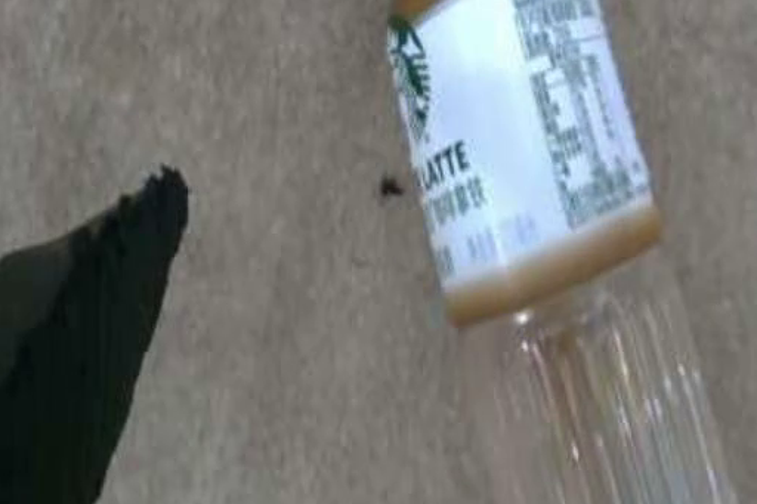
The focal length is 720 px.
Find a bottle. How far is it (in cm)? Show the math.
Position in the image: (513, 25)
Edge pixels: (435, 258), (652, 201)
Span in pixels = sqrt((652 - 435)^2 + (258 - 201)^2) = 224 px
Real span: about 5.0 cm
Distance = focal length * real span / span in pixels = 720 * 5.0 / 224 = 16.1 cm
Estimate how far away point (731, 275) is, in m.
0.213
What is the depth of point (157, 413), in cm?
20.2
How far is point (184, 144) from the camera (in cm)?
20.7
